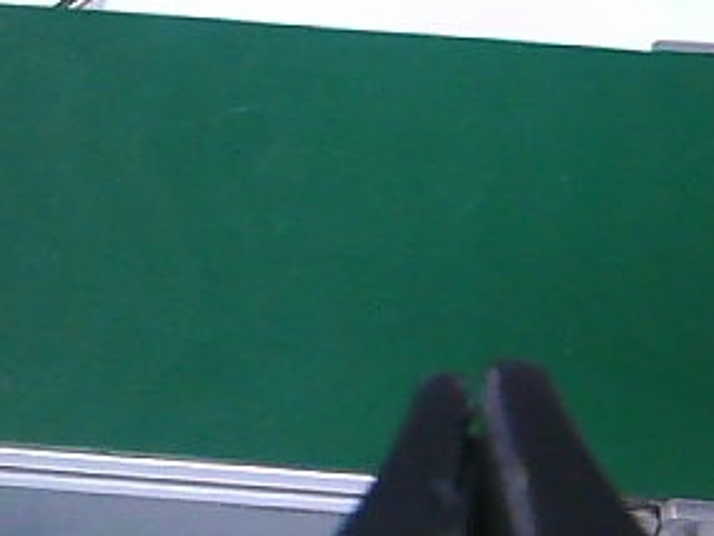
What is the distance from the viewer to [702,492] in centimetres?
29.5

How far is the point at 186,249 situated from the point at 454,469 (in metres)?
0.256

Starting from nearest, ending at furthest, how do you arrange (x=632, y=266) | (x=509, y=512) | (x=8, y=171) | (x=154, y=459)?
1. (x=509, y=512)
2. (x=154, y=459)
3. (x=632, y=266)
4. (x=8, y=171)

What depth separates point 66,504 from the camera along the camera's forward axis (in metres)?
0.329

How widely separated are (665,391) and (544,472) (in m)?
0.228

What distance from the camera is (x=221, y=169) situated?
1.175 ft

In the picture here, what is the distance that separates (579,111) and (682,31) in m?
0.135

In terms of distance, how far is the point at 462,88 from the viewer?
37.2 cm

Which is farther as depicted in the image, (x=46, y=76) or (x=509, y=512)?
(x=46, y=76)

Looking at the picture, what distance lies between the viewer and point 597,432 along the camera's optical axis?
30.6cm

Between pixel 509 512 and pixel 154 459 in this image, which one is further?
pixel 154 459

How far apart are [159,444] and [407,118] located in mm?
119

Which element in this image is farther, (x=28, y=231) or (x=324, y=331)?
(x=28, y=231)

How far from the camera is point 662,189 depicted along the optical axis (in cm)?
34.7

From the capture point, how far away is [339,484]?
305mm

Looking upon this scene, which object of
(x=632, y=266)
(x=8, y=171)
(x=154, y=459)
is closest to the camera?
(x=154, y=459)

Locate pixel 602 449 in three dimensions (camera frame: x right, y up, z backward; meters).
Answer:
(0.060, -0.044, -0.304)

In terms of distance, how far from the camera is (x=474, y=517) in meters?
0.090

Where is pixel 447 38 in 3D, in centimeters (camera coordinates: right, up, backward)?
(2.8, 7.2, -38.2)

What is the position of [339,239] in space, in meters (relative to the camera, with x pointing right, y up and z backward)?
(-0.005, 0.008, -0.343)

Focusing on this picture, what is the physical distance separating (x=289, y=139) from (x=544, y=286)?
8.9 centimetres

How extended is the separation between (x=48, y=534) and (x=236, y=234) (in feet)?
0.303

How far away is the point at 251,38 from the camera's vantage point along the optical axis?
0.386 meters
